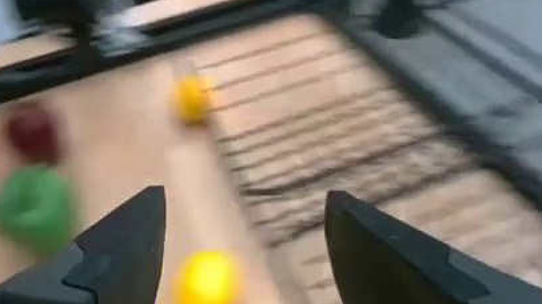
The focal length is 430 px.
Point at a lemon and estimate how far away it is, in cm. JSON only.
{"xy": [208, 278], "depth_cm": 34.2}
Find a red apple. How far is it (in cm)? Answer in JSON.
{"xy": [30, 128], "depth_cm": 48.3}
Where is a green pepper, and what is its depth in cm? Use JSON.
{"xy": [34, 215], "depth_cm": 39.0}
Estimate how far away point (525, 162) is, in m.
0.414
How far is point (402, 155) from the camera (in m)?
0.464
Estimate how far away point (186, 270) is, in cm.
35.5
